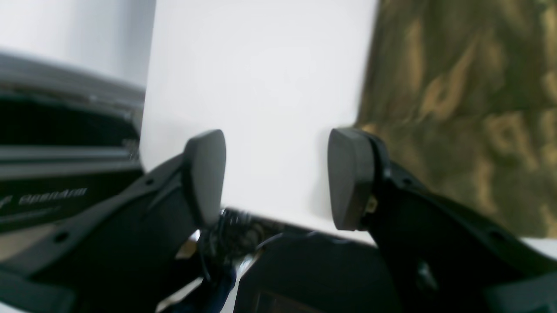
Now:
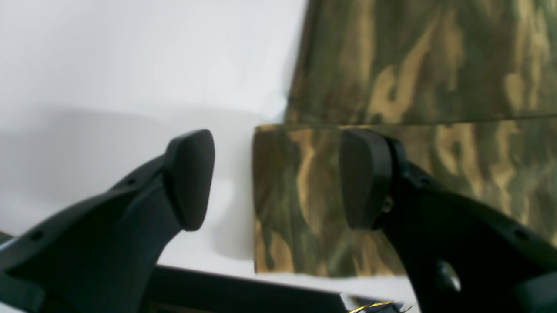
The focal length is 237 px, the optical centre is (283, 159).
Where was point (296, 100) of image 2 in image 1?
[364, 107]
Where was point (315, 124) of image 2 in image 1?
[378, 123]
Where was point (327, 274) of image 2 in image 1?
hidden
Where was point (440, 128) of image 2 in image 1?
[488, 119]
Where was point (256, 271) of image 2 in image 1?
[338, 228]
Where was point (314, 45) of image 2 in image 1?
[376, 70]
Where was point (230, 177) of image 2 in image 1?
[320, 161]
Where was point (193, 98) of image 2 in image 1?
[298, 112]
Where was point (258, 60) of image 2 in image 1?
[338, 84]
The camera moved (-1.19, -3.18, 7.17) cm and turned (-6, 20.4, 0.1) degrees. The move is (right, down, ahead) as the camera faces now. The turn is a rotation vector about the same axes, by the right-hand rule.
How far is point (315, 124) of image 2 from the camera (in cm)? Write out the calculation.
Match in image 1: (378, 123)
Lens distortion: small
Corrected for the turn = (378, 123) rotated by (6, -20.4, -0.1) degrees = (290, 100)
Disparity in x = 290 - 315 = -25 px
Pixels from centre = 290 - 283 = 7 px
Depth = (focal length * move right - pixels from centre * move ahead) / disparity = (237 * (-1.19) - 7 * 7.17) / (-25) = (-282.03 - 50.19) / (-25) = -332.22 / (-25) = 13.3 cm
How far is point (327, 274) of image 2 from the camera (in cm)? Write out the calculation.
Match in image 1: hidden, so can't triangulate
Depth ≈ 15.1 cm
